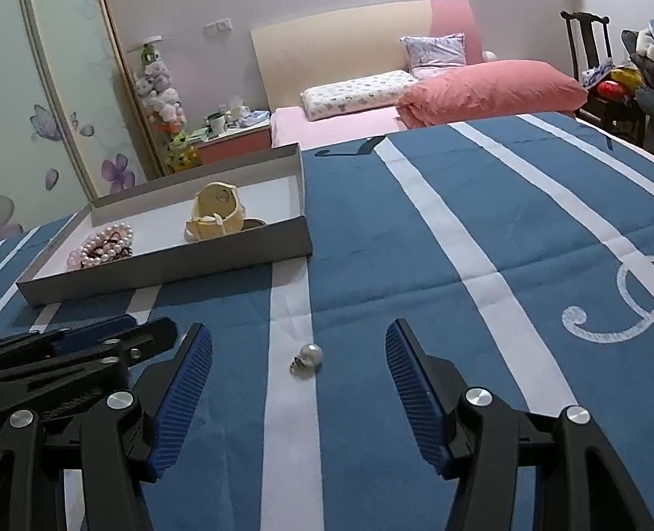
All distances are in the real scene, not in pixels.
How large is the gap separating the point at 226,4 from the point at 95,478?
2421 millimetres

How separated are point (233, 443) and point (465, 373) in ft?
0.406

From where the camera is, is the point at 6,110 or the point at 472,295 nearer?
the point at 472,295

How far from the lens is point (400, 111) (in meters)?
1.502

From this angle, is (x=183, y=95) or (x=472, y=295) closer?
(x=472, y=295)

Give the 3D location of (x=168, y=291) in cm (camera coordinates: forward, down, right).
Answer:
(28.3, 2.3, -13.3)

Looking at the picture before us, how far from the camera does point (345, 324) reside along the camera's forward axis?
0.723 feet

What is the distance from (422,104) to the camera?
113.9 centimetres

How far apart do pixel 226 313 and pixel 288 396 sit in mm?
90

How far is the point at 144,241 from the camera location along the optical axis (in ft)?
1.206

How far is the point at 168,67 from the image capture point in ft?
6.253

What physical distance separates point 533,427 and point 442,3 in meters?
2.519

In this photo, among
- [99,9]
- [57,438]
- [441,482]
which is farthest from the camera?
[99,9]

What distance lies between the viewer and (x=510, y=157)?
1.201 feet

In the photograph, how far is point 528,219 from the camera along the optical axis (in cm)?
26.7

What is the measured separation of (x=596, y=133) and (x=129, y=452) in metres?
0.588

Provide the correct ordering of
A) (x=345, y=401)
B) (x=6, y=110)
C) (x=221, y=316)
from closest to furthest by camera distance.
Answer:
(x=345, y=401)
(x=221, y=316)
(x=6, y=110)

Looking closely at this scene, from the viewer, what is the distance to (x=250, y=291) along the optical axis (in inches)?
10.38

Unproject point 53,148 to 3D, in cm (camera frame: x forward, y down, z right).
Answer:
(120.0, -50.0, -121.7)

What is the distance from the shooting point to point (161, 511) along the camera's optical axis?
0.132 meters

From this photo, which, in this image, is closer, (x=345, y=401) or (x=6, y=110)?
(x=345, y=401)

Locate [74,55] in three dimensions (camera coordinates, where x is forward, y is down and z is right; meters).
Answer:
(1.292, -1.079, -1.311)
